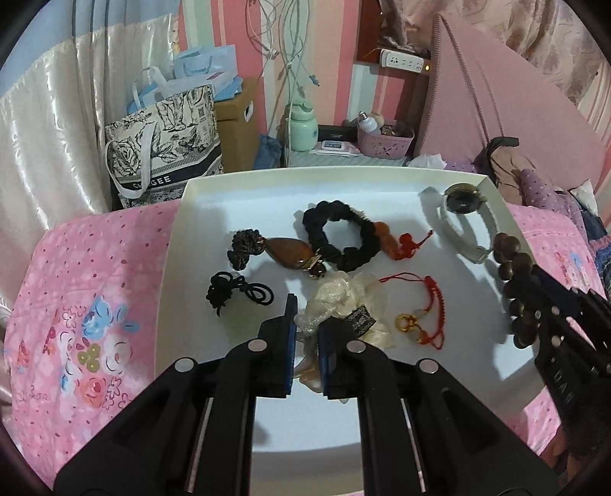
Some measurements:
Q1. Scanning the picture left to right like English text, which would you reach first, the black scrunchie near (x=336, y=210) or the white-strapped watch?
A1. The black scrunchie.

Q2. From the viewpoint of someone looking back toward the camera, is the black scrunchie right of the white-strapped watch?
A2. Yes.

